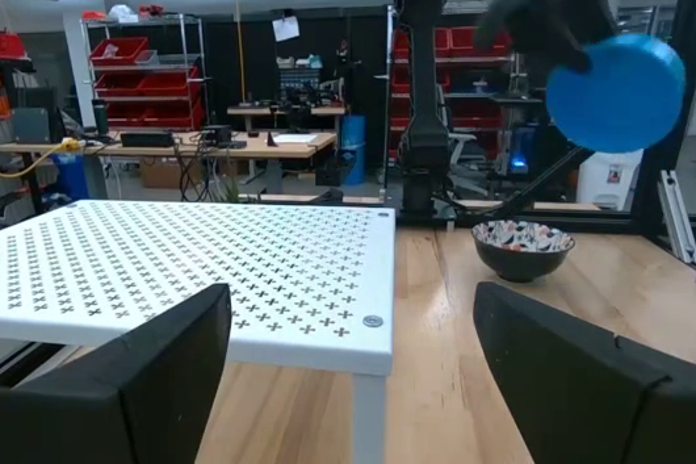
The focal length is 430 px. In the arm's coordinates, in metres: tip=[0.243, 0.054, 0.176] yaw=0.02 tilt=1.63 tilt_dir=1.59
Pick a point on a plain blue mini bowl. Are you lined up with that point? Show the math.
Plain blue mini bowl: at (613, 107)
Spot straight below the gripper: below the picture
Error right in the picture ≈ 0.275 m
Error up in the picture ≈ 0.325 m
Picture right, in the arm's axes = (cos(yaw), sin(yaw)) = (cos(0.02), sin(0.02)) = (1.000, 0.020)
Picture up, in the arm's axes = (-sin(yaw), cos(yaw)) = (-0.020, 1.000)
Move = error right · picture right + error up · picture up = 0.275 · (1.000, 0.020) + 0.325 · (-0.020, 1.000) = (0.269, 0.331) m
New position = tip + move = (0.243, 0.054) + (0.269, 0.331) = (0.512, 0.385) m
Distance to move = √(0.269² + 0.331²) = 0.427 m
Lined up (within 0.02 m)? 0.427 ≥ 0.02, so no
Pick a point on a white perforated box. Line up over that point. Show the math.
White perforated box: at (68, 278)
Spot straight below the gripper: below the picture
Error right in the picture ≈ -0.163 m
Error up in the picture ≈ 0.138 m
Picture right, in the arm's axes = (cos(yaw), sin(yaw)) = (cos(0.02), sin(0.02)) = (1.000, 0.020)
Picture up, in the arm's axes = (-sin(yaw), cos(yaw)) = (-0.020, 1.000)
Move = error right · picture right + error up · picture up = -0.163 · (1.000, 0.020) + 0.138 · (-0.020, 1.000) = (-0.166, 0.135) m
New position = tip + move = (0.243, 0.054) + (-0.166, 0.135) = (0.077, 0.189) m
Distance to move = √((-0.166)² + 0.135²) = 0.214 m
Lined up before moving (within 0.02 m)? 0.214 ≥ 0.02, so no
